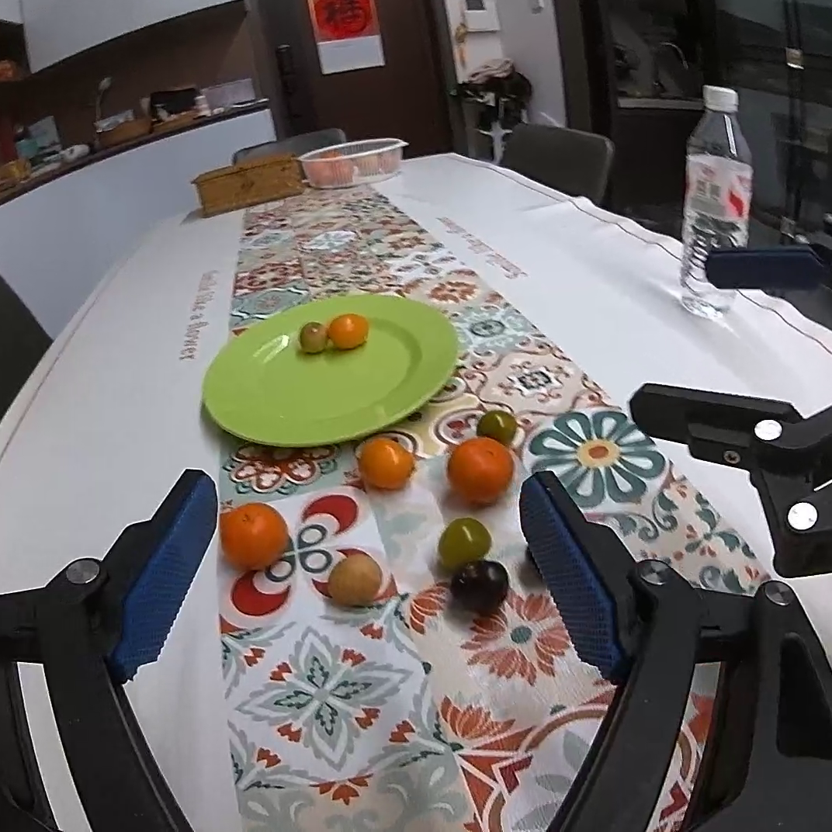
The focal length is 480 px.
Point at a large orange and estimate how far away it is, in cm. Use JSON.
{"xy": [383, 462], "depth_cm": 27.6}
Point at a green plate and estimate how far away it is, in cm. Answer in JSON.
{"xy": [267, 392], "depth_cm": 39.1}
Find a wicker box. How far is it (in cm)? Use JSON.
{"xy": [272, 178], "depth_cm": 104.6}
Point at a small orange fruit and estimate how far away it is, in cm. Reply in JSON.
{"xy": [254, 535], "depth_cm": 23.6}
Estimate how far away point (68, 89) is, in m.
1.695
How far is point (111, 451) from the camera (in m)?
0.361
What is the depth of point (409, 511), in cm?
26.9
